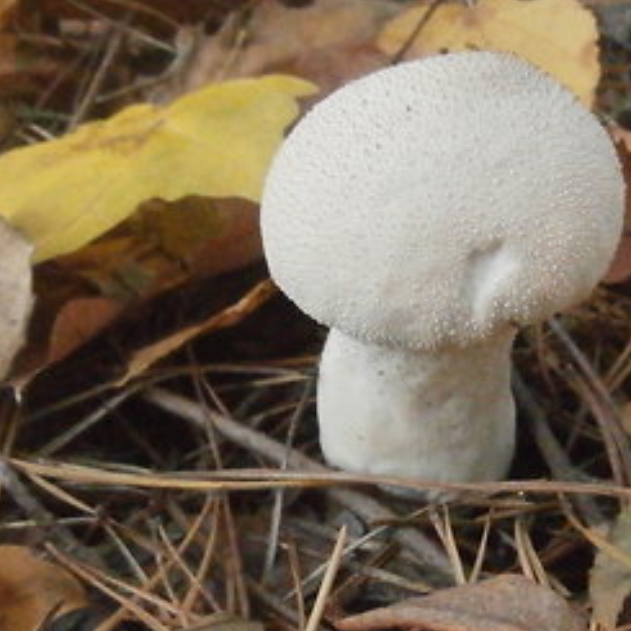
> In terms of depth, which comes first from the camera: the puffball mushroom near (436, 253) or the mushroom base near (418, 410)?
the puffball mushroom
> please estimate depth for the curled dried leaf near (506, 627)
I need it in inches. Roughly is fine.
7 inches
> How much distance separates the camera from the point at (338, 220), in inches? Roughly is fine.
8 inches
> Give me the range from the camera to the yellow leaf near (140, 160). I need it in inches. Roughly is fine.
9 inches
> If I'm looking through this camera, how far away is the point at (65, 591), in inches? Roughly is fine.
8 inches
> What distance separates the point at (184, 300) from the camera, in inches? Roughly is fine.
10 inches
> Tell me if the point at (274, 488) is nearer to the camera than 6 inches. True or false?
false
